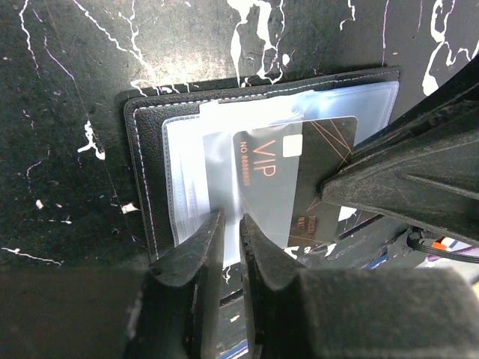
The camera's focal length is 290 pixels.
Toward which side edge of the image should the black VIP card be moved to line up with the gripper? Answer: left
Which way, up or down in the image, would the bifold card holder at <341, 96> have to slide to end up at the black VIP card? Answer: down
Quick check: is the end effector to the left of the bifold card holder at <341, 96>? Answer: Yes.
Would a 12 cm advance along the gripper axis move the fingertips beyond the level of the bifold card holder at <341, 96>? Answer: Yes.
